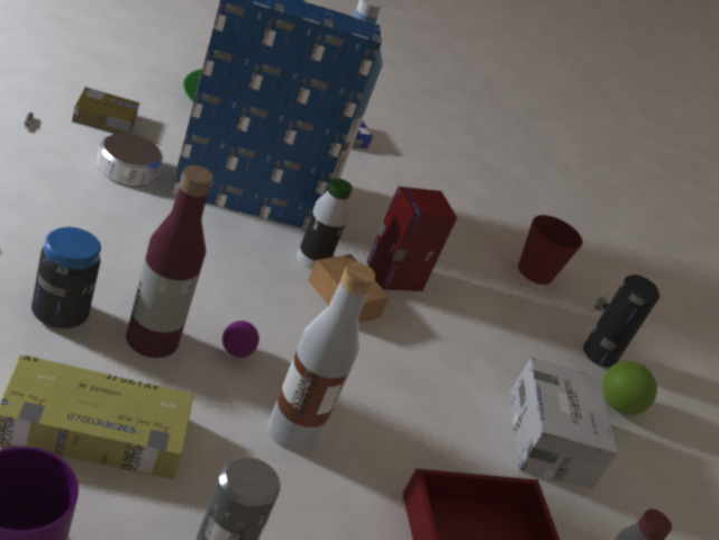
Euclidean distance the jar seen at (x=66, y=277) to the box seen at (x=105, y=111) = 0.45 m
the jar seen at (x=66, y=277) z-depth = 1.03 m
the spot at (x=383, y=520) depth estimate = 1.01 m
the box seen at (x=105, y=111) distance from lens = 1.40 m
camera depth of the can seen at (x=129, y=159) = 1.31 m
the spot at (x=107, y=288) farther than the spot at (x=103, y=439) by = 0.22 m
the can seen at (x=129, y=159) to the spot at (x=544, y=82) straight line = 1.12 m
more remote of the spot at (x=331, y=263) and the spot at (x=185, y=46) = the spot at (x=185, y=46)
